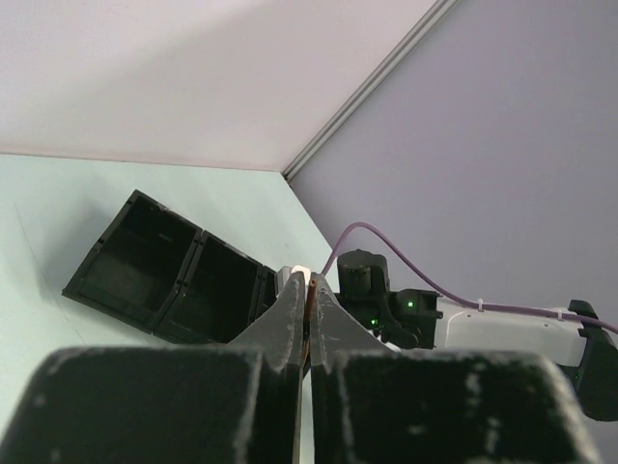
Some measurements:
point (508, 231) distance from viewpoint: 33.6 inches.
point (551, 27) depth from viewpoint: 30.6 inches.
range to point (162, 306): 19.9 inches.
